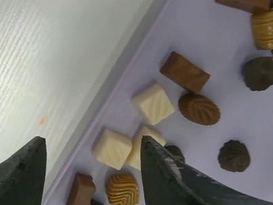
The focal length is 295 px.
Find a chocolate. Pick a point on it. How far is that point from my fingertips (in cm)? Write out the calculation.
Where the fingertips would meet: pixel (93, 141), depth ≈ 14.9 cm
Chocolate: pixel (198, 108), depth ≈ 24.3 cm
Ahead = object depth − fingertip depth = 24.3 − 14.9 = 9.4 cm
Right of the fingertips ≈ 8.6 cm
Down from the fingertips ≈ -1.5 cm
Total distance = √(ahead² + right² + down²) = √(9.4² + 8.6² + (-1.5)²) = 12.8 cm
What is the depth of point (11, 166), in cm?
10.2
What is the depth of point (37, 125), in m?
0.246
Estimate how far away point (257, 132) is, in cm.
27.2
